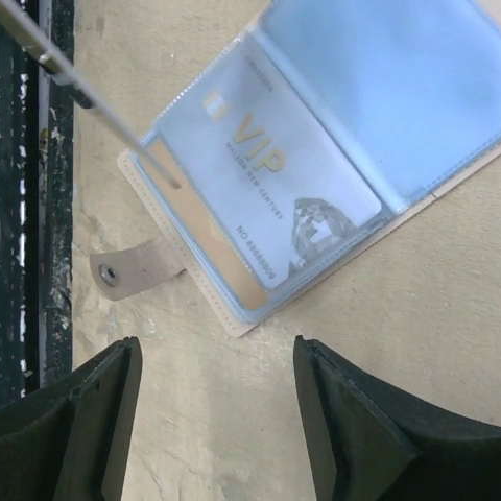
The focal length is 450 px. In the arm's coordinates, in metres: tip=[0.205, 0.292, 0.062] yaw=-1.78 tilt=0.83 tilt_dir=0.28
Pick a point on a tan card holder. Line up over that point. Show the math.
Tan card holder: pixel (130, 270)
Going straight down, the gripper lands at: (276, 334)
Error right in the image ~ -0.059 m
Error up in the image ~ 0.028 m
Image right, in the arm's axes = (cos(yaw), sin(yaw)) = (cos(-1.78), sin(-1.78)) = (-0.208, -0.978)
Image up, in the arm's axes = (-sin(yaw), cos(yaw)) = (0.978, -0.208)
Move = error right * image right + error up * image up = -0.059 * (-0.208, -0.978) + 0.028 * (0.978, -0.208) = (0.040, 0.052) m
New position = tip + move = (0.205, 0.292) + (0.040, 0.052) = (0.245, 0.344) m
Distance to move = sqrt(0.040**2 + 0.052**2) = 0.066 m
Lined up before moving (within 0.02 m)? 0.066 >= 0.02, so no
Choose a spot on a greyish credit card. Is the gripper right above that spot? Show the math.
Greyish credit card: pixel (284, 192)
Going straight down, the gripper lands at: (276, 334)
Error right in the image ~ 0.009 m
Error up in the image ~ 0.060 m
Image right, in the arm's axes = (cos(yaw), sin(yaw)) = (cos(-1.78), sin(-1.78)) = (-0.208, -0.978)
Image up, in the arm's axes = (-sin(yaw), cos(yaw)) = (0.978, -0.208)
Move = error right * image right + error up * image up = 0.009 * (-0.208, -0.978) + 0.060 * (0.978, -0.208) = (0.057, -0.021) m
New position = tip + move = (0.205, 0.292) + (0.057, -0.021) = (0.262, 0.271) m
Distance to move = sqrt(0.057**2 + (-0.021)**2) = 0.061 m
Lined up (within 0.02 m)? 0.061 >= 0.02, so no
